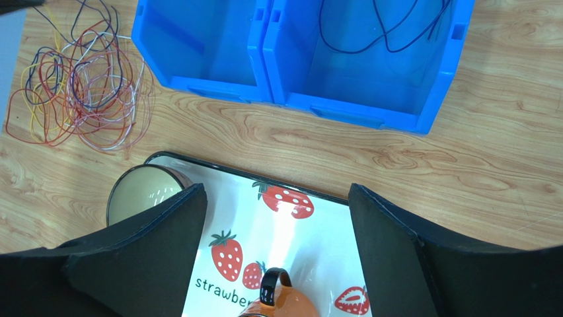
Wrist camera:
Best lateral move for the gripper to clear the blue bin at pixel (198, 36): right.
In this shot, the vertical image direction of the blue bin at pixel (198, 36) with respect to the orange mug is up.
